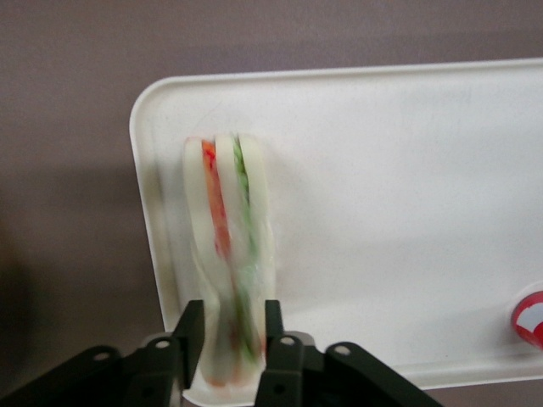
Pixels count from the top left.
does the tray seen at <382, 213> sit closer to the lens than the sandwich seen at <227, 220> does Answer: No.
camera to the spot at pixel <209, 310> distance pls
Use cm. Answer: About 19.3 cm.
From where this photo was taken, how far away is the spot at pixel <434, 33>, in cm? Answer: About 21.7 cm.
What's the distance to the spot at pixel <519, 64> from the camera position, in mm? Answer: About 225 mm.
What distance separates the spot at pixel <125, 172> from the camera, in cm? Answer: About 23.3 cm.
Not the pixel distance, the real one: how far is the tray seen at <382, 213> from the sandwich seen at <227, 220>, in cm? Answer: About 12.3 cm.
